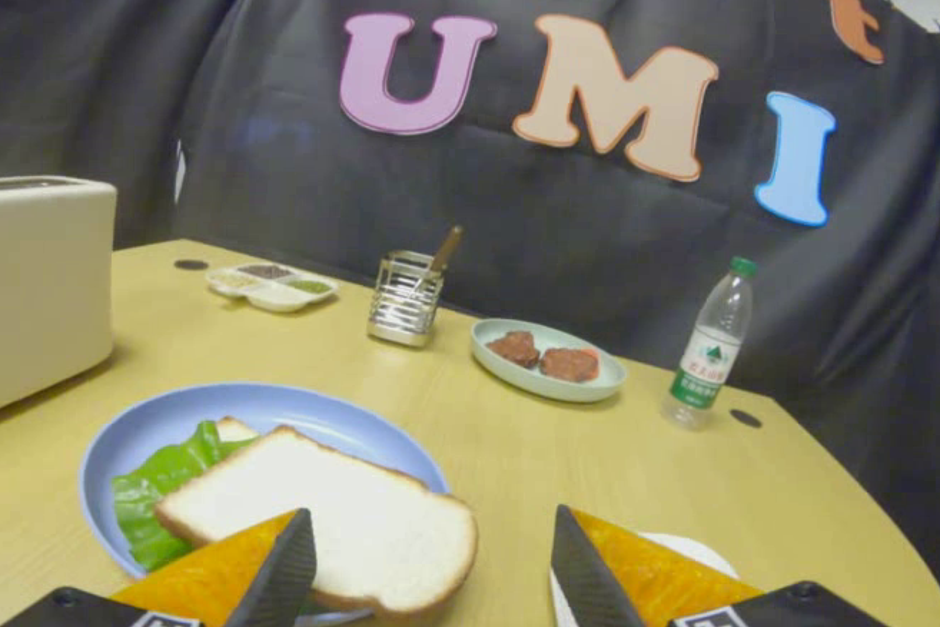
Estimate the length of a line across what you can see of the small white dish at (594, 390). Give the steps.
Physical size ≈ 22.1 cm
Opposite edges: (471, 336), (620, 386)
Apparent size = √((620 − 471)² + (386 − 336)²) = 157 px
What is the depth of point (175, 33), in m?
0.672
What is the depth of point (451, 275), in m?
0.901
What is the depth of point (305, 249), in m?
0.936
